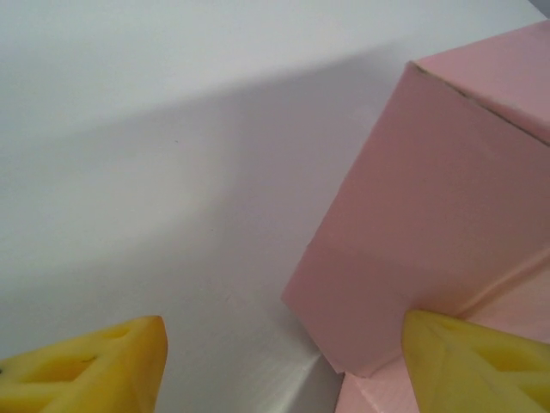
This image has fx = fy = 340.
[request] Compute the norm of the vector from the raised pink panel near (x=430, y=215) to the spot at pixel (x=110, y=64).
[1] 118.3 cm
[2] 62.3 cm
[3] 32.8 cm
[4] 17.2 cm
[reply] [4]
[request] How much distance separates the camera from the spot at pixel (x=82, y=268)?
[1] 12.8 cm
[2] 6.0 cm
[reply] [1]
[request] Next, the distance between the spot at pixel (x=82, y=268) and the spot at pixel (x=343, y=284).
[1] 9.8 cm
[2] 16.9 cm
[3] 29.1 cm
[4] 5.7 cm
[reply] [1]
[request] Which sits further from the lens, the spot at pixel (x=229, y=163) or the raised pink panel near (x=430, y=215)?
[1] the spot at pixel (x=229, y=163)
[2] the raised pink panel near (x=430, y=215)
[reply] [1]
